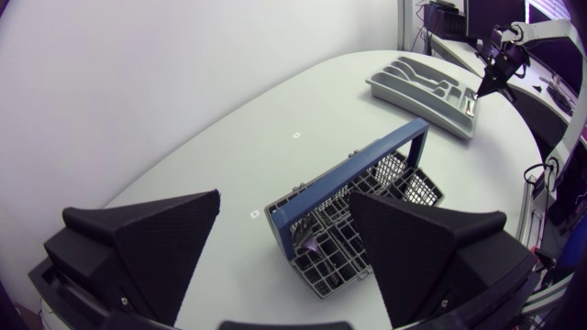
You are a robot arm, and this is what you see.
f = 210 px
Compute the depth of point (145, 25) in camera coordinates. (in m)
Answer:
0.386
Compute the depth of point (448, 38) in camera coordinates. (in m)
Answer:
0.888
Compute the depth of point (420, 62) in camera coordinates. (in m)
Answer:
0.604
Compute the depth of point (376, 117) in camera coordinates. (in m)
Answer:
0.528
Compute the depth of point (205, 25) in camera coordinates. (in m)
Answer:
0.499
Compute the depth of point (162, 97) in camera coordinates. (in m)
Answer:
0.525
